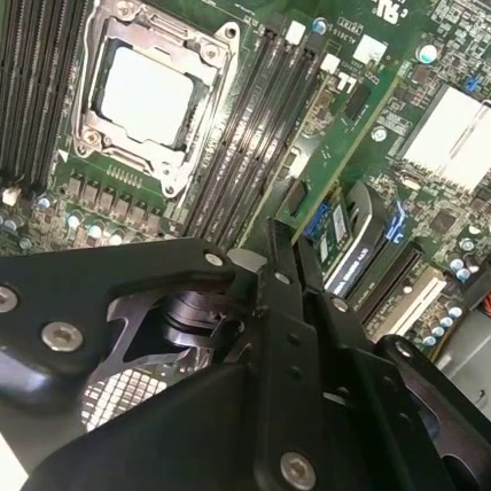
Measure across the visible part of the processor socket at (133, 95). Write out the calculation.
True size ≈ 7.5 cm
Opposite edges: (79, 84), (214, 113)
Size in pixels = √((214 - 79)² + (113 - 84)²) = 138 px
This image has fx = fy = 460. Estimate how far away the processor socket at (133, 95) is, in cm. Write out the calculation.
Depth = focal length × true size / size in pixels = 460 × 7.5 / 138 = 25.0 cm
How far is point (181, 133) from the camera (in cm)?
25.2
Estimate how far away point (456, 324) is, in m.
0.30
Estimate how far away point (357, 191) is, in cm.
23.2
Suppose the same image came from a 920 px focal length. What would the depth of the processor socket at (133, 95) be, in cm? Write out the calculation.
Depth = focal length × true size / size in pixels = 920 × 7.5 / 138 = 50.0 cm
